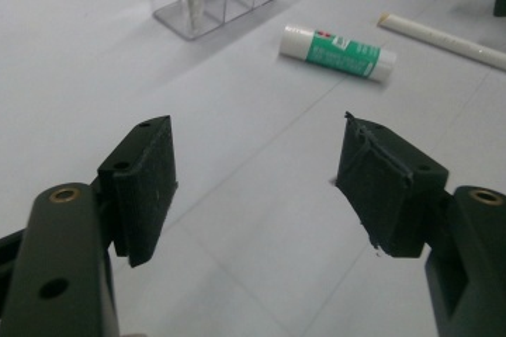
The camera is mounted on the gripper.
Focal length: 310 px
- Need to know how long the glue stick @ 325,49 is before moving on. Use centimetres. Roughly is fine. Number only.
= 9
